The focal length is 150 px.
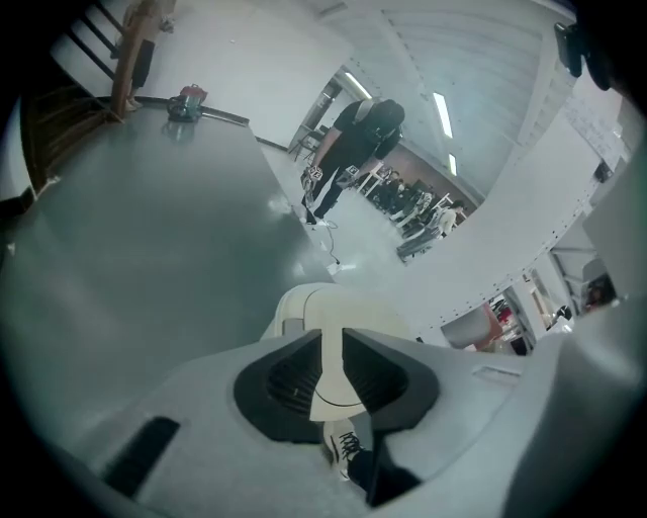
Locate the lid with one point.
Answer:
(349, 304)

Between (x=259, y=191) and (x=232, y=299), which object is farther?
(x=259, y=191)

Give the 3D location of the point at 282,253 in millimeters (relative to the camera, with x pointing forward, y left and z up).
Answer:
(934, 284, 27)

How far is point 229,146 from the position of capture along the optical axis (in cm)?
154.3

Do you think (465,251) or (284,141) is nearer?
(465,251)

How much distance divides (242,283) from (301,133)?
183.67 inches

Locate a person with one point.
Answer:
[355, 141]

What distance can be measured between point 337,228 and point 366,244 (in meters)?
0.662

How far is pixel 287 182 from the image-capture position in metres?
2.673

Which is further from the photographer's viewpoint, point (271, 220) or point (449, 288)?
point (271, 220)

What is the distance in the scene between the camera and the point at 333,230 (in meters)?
2.465

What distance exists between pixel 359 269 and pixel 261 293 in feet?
5.410

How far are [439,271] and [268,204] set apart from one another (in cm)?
123.8

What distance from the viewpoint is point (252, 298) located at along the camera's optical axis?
0.663 meters

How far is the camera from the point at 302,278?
2.935 ft

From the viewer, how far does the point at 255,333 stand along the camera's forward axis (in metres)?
0.576

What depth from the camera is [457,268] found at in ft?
1.655

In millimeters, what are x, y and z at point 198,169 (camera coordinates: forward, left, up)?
(998, 1139, 778)

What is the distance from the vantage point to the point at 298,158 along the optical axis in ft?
13.114
